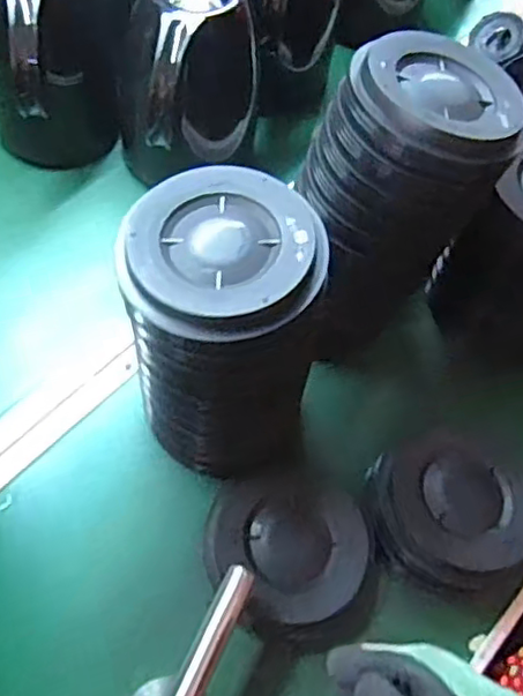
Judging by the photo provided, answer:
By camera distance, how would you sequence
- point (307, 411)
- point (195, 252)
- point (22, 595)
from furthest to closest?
point (307, 411) → point (22, 595) → point (195, 252)

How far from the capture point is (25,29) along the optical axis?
510 millimetres

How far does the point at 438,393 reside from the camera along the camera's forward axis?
25.53 inches

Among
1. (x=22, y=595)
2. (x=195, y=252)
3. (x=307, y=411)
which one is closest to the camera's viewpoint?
(x=195, y=252)

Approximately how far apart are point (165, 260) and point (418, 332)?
1.011 feet

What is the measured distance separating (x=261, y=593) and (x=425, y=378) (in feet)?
0.787

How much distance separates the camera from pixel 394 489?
1.788ft

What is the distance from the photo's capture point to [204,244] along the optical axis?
41.2cm

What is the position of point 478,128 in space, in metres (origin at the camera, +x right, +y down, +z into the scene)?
(0.135, -0.137, 0.443)

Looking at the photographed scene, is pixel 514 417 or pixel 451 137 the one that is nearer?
pixel 451 137

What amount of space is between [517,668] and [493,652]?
1.8cm

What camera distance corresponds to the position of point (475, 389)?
0.648m

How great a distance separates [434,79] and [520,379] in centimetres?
28.5

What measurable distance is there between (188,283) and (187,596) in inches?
10.53

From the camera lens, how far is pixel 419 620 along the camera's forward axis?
542mm

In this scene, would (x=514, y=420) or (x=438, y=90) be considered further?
(x=514, y=420)

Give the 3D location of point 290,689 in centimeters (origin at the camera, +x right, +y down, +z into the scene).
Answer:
(1.9, 23.2, 52.3)

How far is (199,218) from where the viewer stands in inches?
16.58

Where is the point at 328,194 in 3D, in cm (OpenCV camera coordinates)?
(4.7, -10.9, 50.2)

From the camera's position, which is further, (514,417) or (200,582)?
(514,417)

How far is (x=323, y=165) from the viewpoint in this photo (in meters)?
0.495

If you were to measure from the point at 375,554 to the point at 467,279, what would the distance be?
0.810ft

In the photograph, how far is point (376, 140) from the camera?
0.458 metres
